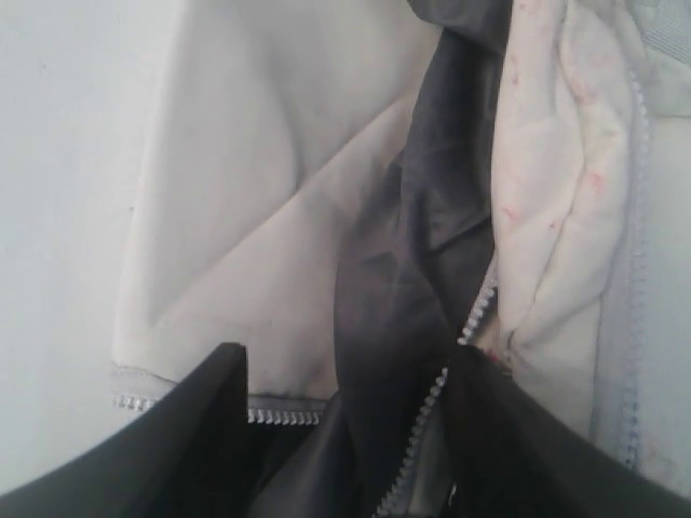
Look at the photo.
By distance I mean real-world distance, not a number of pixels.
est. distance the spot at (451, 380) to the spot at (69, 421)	12.7 centimeters
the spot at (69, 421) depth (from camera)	17.0 centimeters
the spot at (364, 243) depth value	15.4 centimeters
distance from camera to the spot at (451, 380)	11.2 centimeters
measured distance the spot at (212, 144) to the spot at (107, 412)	9.4 centimeters
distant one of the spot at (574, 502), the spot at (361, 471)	the spot at (361, 471)
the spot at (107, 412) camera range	17.5 centimeters
